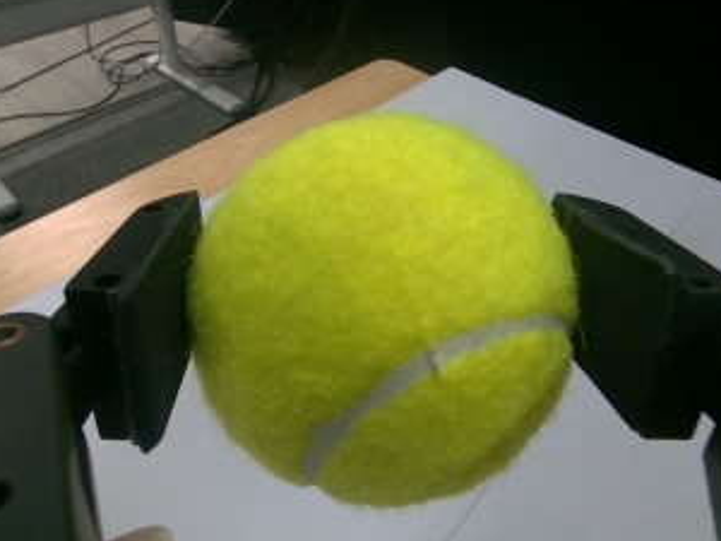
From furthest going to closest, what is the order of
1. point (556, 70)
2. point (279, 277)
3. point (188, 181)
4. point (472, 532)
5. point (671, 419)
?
point (556, 70), point (188, 181), point (472, 532), point (671, 419), point (279, 277)

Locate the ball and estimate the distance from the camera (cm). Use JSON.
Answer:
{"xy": [380, 311], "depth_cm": 5.7}

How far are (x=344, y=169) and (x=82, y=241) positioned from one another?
0.421m

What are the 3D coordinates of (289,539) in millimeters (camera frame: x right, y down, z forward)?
(-35, 133, 255)

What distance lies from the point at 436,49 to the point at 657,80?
0.723m

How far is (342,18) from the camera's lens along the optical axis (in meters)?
1.519

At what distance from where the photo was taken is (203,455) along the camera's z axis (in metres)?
0.280

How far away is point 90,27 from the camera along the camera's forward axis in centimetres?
223.5

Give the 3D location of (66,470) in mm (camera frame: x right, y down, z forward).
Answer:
(-29, 20, 50)

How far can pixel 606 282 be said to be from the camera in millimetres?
87

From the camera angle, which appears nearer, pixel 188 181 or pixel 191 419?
pixel 191 419

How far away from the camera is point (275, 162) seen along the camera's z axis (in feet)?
0.223

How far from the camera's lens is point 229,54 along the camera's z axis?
210.2cm

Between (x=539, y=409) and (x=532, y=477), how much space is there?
0.810ft

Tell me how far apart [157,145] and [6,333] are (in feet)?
5.706

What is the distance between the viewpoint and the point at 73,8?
5.158ft

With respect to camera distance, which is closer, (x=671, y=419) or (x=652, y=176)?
(x=671, y=419)

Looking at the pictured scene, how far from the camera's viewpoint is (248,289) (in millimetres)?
62
